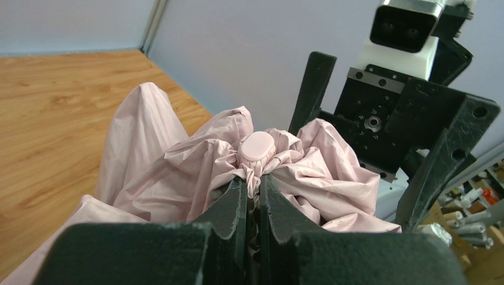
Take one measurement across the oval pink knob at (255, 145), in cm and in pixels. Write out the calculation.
Physical span ≈ 1.5 cm
Edges: (246, 138), (267, 155)
Apparent span = √((267 − 246)² + (155 − 138)²) = 27 px
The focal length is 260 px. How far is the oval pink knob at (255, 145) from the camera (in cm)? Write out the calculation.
Distance from the camera = focal length × physical span ÷ apparent span = 260 × 1.5 ÷ 27 = 14.4 cm
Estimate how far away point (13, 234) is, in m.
0.362
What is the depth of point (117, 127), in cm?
20.7
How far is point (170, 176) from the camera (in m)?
0.160
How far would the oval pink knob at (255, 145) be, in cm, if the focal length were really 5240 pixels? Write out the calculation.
Distance from the camera = focal length × physical span ÷ apparent span = 5240 × 1.5 ÷ 27 = 291.1 cm
